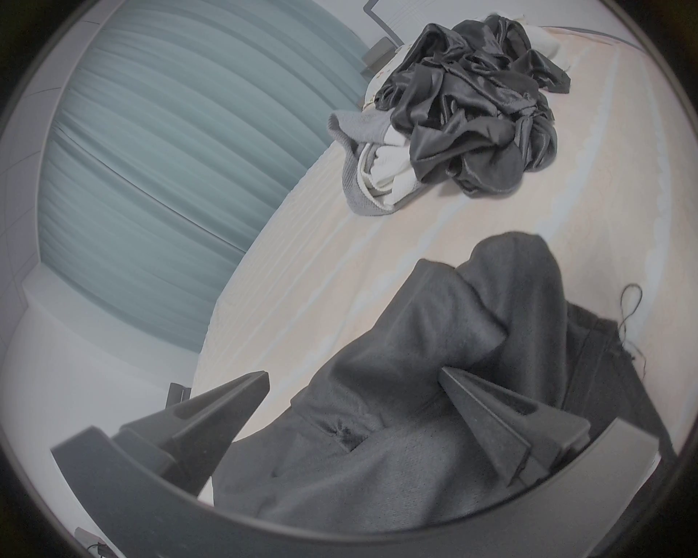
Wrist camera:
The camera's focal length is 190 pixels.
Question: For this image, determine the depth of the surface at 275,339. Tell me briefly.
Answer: Its depth is about 26.4cm.

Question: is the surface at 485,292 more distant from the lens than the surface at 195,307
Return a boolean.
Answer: false

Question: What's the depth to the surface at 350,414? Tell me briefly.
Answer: 11.0cm.

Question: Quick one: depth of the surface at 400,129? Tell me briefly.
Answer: Roughly 13.4cm from the viewpoint.

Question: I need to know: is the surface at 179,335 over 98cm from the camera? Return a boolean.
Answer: true

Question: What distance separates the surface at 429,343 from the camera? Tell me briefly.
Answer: Maybe 10.0cm.

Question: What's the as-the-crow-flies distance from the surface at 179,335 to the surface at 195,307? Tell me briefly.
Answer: ~59.0cm

